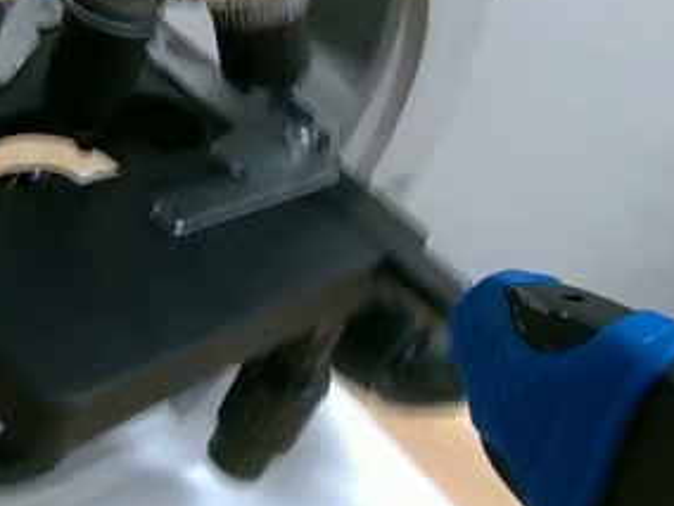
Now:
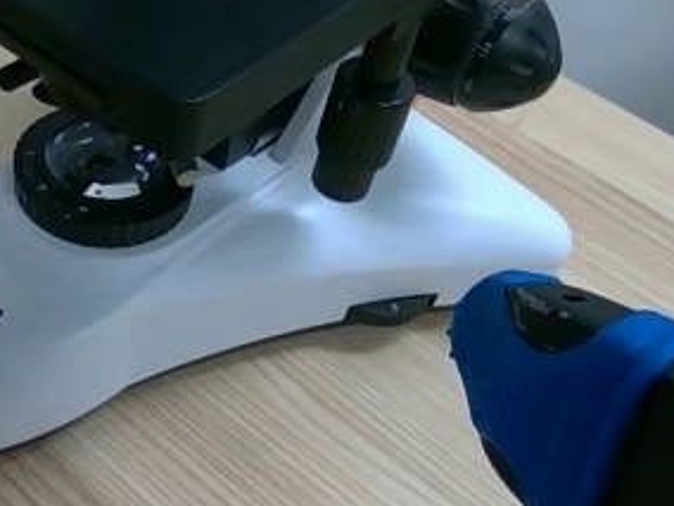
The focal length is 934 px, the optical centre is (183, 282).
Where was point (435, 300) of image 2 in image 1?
out of view
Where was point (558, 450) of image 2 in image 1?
on the gripper
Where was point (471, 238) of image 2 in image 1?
out of view
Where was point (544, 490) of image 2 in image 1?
on the gripper
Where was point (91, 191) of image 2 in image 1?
out of view
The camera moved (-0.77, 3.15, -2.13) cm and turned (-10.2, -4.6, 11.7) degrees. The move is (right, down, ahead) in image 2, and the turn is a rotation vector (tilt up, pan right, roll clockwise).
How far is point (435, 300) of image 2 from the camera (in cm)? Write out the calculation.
In image 1: out of view, so can't triangulate
Depth by eye ~ 40.1 cm
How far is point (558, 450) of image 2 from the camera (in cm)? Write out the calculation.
In image 1: it moves with the camera, so can't triangulate
Depth by eye ~ 10.0 cm
